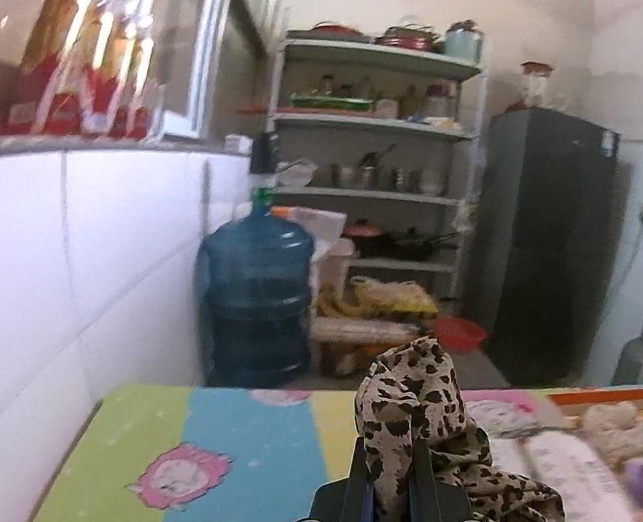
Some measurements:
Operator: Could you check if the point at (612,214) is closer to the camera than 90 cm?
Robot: No
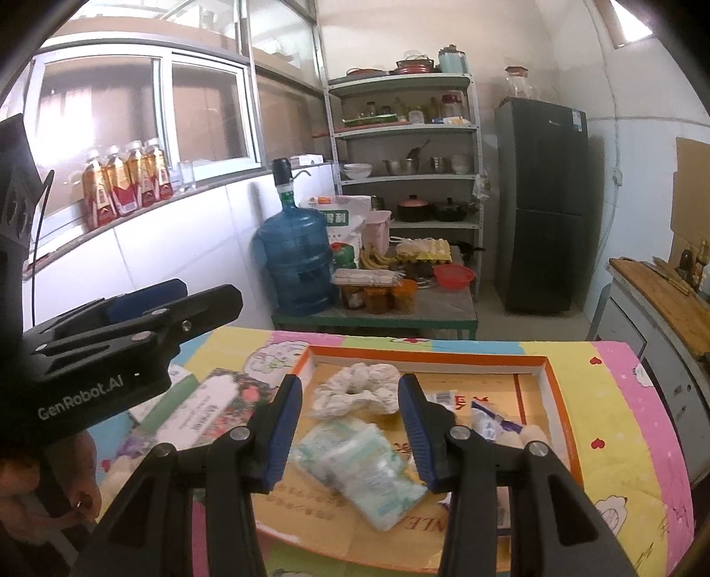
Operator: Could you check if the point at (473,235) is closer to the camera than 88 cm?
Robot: No
